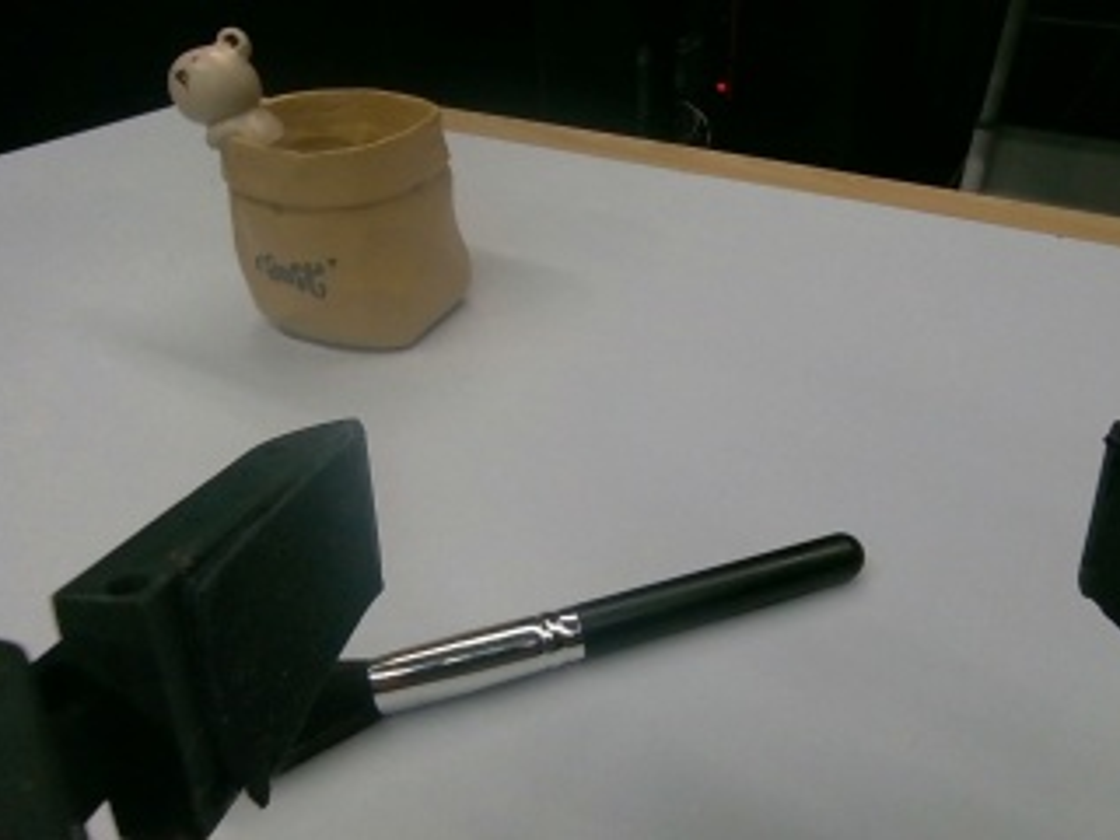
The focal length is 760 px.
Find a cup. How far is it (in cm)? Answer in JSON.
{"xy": [348, 246], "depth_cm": 25.9}
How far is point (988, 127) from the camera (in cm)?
149.9
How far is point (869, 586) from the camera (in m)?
0.195
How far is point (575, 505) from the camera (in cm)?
22.0
